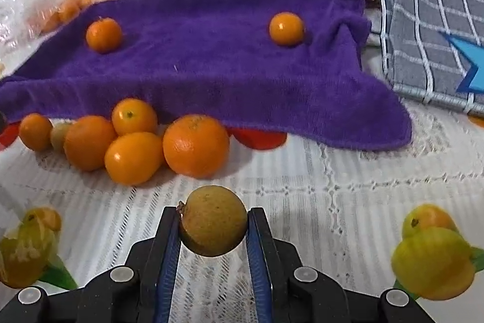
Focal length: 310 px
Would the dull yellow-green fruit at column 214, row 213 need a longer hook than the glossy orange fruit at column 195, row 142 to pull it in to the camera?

no

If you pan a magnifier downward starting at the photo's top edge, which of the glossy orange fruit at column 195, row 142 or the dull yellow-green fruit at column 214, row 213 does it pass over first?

the glossy orange fruit

